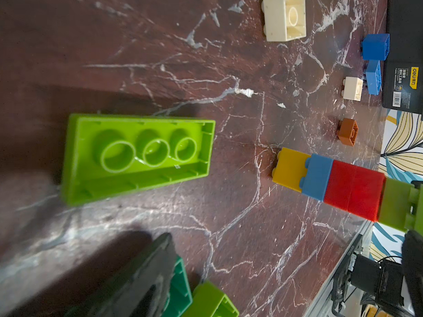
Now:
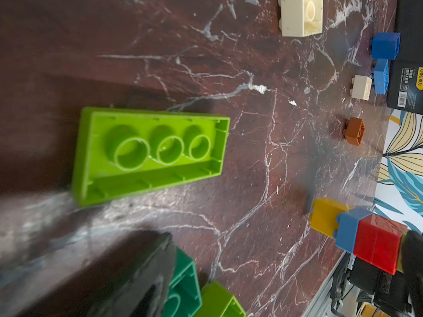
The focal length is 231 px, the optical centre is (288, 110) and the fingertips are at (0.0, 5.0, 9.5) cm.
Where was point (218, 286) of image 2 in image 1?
[212, 286]
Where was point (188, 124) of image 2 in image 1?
[173, 128]
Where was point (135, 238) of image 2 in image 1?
[126, 238]
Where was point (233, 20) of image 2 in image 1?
[217, 28]
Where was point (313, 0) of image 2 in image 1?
[295, 6]
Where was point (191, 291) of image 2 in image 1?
[181, 289]
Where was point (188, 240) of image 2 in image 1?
[178, 240]
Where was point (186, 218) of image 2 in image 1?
[176, 219]
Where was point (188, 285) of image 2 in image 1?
[178, 283]
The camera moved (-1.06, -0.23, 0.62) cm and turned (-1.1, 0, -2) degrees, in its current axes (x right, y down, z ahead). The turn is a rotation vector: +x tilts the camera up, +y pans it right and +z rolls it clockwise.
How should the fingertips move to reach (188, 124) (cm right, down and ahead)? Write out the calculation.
Match in image 1: (173, 128)
Lens distortion: small
Without the rotation = (173, 128) rotated by (1.1, 0, 2) degrees = (173, 120)
Parallax in x = 173 − 188 = -15 px
Pixels from centre = 173 − 288 = -115 px
Depth = (focal length × move right − pixels from centre × move ahead) / parallax = (231 × (-1.06) − (-115) × 0.62) / (-15) = (-244.86 − (-71.3)) / (-15) = -173.56 / (-15) = 11.6 cm
Right of the camera = (x − centre x) × depth / focal length = (188 − 288) × 11.6 / 231 = -5.0 cm
Down from the camera = (y − centre y) × depth / focal length = (124 − 110) × 11.6 / 231 = 0.7 cm
Offset = (right, down, depth) − fingertips = (-5.0, 0.7, 11.6) − (0.0, 5.0, 9.5) = (-5.0, -4.3, 2.1) cm
Between the fingers? no
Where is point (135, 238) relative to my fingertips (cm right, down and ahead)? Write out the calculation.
Match in image 1: (126, 238)
Lens distortion: small
Without the rotation = (126, 238) rotated by (1.1, 0, 2) degrees = (123, 227)
Parallax in x = 123 − 135 = -12 px
Pixels from centre = 123 − 288 = -165 px
Depth = (focal length × move right − pixels from centre × move ahead) / parallax = (231 × (-1.06) − (-165) × 0.62) / (-12) = (-244.86 − (-102.3)) / (-12) = -142.56 / (-12) = 11.9 cm
Right of the camera ≈ -7.9 cm
Down from the camera ≈ 6.2 cm
Offset = (right, down, depth) − fingertips = (-7.9, 6.2, 11.9) − (0.0, 5.0, 9.5) = (-7.9, 1.2, 2.4) cm
Between the fingers? no
